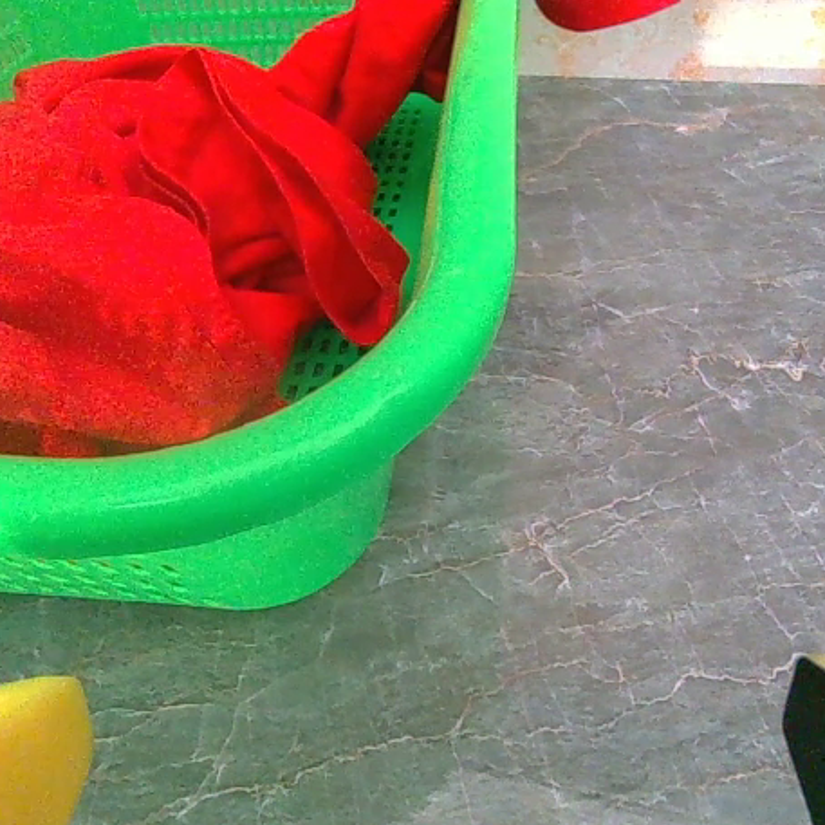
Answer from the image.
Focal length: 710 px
**Question:** For alignment with the red cloth at (96,266), is a rightward move of the end effector required?
[a] Yes
[b] No
**Answer:** b

**Question:** How far past the fingertips, in the pointing direction, is the basket at (251,515)?
[a] 2.9 cm
[b] 14.0 cm
[c] 1.3 cm
[d] 6.4 cm
**Answer:** c

**Question:** What is the depth value of the red cloth at (96,266)?
[a] 31.4 cm
[b] 17.3 cm
**Answer:** b

